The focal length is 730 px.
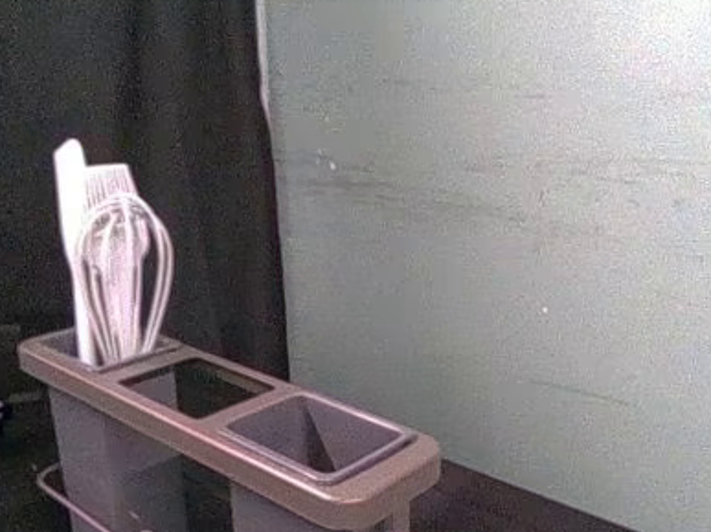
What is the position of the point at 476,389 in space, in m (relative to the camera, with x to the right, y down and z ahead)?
(0.154, 0.158, 0.907)

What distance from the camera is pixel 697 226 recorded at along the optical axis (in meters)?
0.703

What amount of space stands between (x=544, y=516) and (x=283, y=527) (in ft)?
0.963

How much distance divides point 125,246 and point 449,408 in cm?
64.5

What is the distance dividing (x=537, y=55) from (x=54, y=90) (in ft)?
1.861

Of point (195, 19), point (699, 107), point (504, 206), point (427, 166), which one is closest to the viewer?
point (699, 107)

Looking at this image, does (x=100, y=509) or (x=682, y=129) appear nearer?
(x=100, y=509)

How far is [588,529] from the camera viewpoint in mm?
484

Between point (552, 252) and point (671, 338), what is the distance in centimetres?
15.7

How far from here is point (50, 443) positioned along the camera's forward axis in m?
0.605

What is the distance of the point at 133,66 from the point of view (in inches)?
37.33

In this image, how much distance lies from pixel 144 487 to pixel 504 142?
583mm

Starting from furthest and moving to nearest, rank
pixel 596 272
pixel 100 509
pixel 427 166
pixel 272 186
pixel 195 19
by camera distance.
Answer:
pixel 272 186, pixel 195 19, pixel 427 166, pixel 596 272, pixel 100 509

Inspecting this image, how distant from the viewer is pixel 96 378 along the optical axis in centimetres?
33.4

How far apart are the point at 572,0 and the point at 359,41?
0.276m

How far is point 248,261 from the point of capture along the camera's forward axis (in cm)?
104.2

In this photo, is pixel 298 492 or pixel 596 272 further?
pixel 596 272

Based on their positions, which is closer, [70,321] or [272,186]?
[70,321]

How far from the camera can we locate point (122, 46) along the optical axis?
0.935 metres

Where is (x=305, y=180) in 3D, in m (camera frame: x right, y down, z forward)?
(-0.068, -0.117, 1.022)

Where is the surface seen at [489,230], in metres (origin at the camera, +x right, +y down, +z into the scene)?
(0.157, -0.041, 0.851)

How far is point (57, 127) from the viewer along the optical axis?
2.978 ft

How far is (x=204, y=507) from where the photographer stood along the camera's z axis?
51.7 cm
